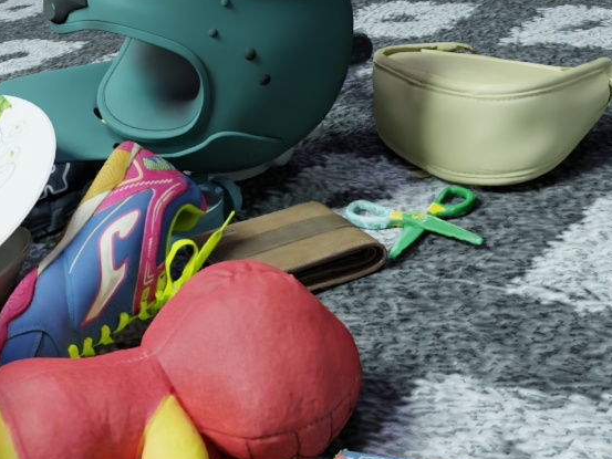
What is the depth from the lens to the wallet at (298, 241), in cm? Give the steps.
Opposite edges: (229, 225), (383, 265)
True size across the view ≈ 11.5 cm
Size in pixels = sqrt((383 - 229)^2 + (265 - 225)^2) = 159 px
Focal length ≈ 1020 px
Distance from the camera = focal length * true size / size in pixels = 1020 * 11.5 / 159 = 73.8 cm
